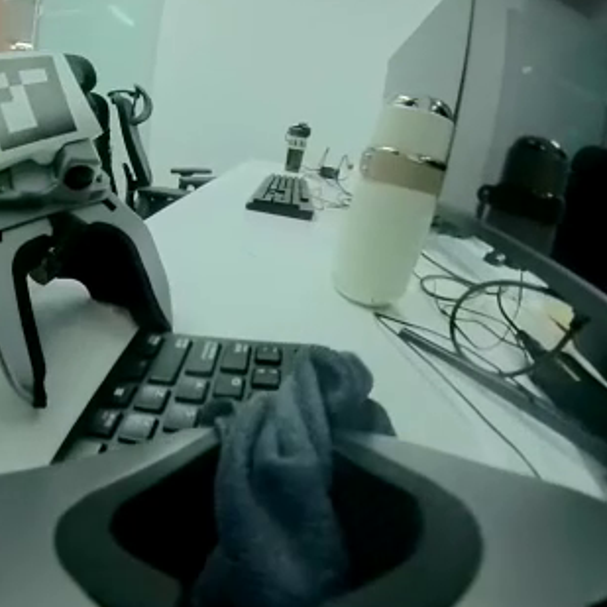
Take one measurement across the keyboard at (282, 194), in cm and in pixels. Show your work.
True span: about 12.0 cm
Edges: (259, 190), (311, 199)
Span in pixels = sqrt((311 - 259)^2 + (199 - 190)^2) = 53 px
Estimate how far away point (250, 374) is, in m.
0.16
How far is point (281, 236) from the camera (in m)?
0.46
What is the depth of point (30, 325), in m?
0.12
